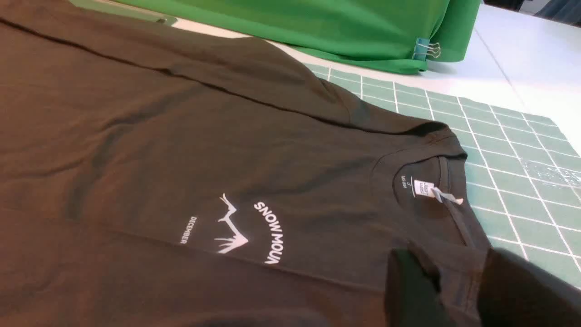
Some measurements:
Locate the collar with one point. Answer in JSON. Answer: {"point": [444, 172]}
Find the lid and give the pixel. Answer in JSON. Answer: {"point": null}
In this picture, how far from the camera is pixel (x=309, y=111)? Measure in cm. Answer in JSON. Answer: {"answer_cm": 48.4}
